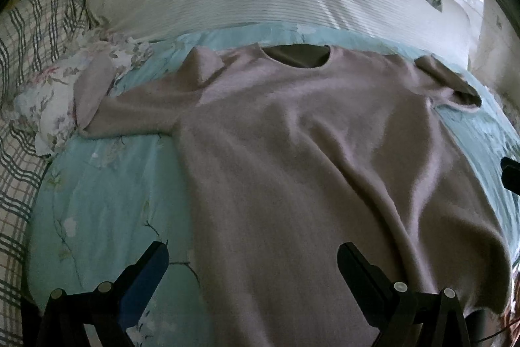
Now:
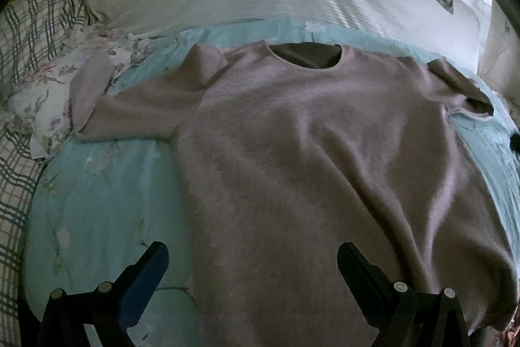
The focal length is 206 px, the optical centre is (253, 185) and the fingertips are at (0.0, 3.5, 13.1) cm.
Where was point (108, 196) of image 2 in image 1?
[114, 186]
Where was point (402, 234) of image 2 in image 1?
[387, 211]
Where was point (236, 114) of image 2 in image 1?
[231, 109]
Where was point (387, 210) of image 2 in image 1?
[372, 191]
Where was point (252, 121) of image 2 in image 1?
[246, 115]
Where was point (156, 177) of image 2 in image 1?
[159, 166]
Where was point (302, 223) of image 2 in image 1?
[292, 201]
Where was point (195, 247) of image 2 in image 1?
[196, 223]
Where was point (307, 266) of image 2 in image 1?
[300, 242]
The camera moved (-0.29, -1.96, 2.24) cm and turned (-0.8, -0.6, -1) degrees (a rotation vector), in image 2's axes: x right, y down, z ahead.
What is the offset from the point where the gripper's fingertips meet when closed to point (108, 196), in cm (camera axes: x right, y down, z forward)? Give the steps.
Same point in image 1: (114, 186)
Lens distortion: too large to triangulate
Depth by eye ≈ 23.3 cm
Right of the camera ≈ -20.0 cm
Down from the camera ≈ 1.5 cm
From the fingertips = (right, down, depth) − fingertips = (-20.0, 1.5, 23.3) − (0.0, 3.5, 13.1) = (-20.0, -2.0, 10.2) cm
Between the fingers? no
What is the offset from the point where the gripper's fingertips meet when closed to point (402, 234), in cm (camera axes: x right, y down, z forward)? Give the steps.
Same point in image 1: (387, 211)
Lens distortion: too large to triangulate
Depth by eye ≈ 14.2 cm
Right of the camera ≈ 13.1 cm
Down from the camera ≈ 4.3 cm
From the fingertips = (right, down, depth) − fingertips = (13.1, 4.3, 14.2) − (0.0, 3.5, 13.1) = (13.1, 0.8, 1.1) cm
Between the fingers? no
